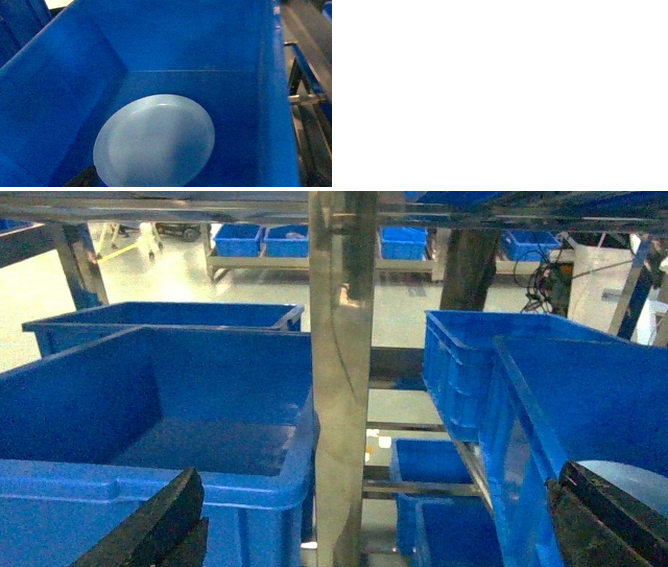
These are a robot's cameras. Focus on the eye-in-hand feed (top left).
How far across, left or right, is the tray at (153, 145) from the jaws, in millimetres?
Left: 51 mm.

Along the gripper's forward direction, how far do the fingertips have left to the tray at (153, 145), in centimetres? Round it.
25 cm.

